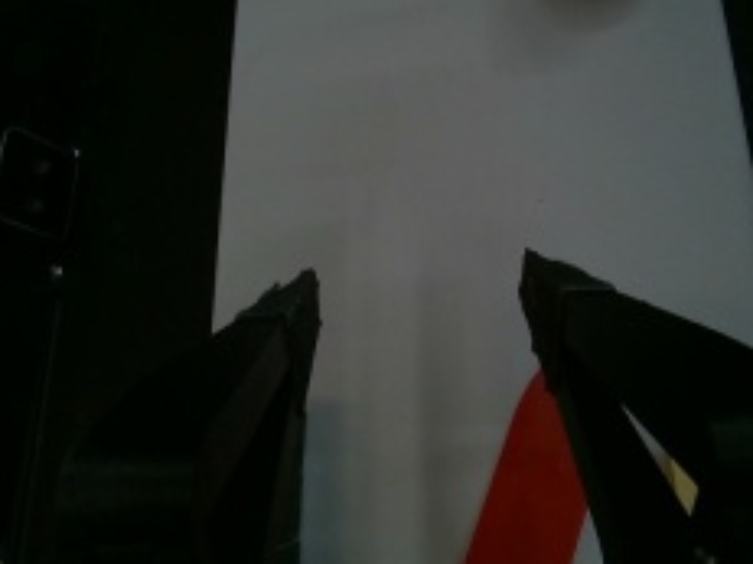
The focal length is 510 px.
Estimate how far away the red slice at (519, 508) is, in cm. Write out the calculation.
Physical size ≈ 4.3 cm
Edges: (485, 499), (582, 527)
Size in the image = √((582 - 485)² + (527 - 499)²) = 101 px
Distance = focal length · physical size / size in the image = 510 · 4.3 / 101 = 21.7 cm
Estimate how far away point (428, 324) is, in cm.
26.6
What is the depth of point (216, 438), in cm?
7.8
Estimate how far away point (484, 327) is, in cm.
25.9
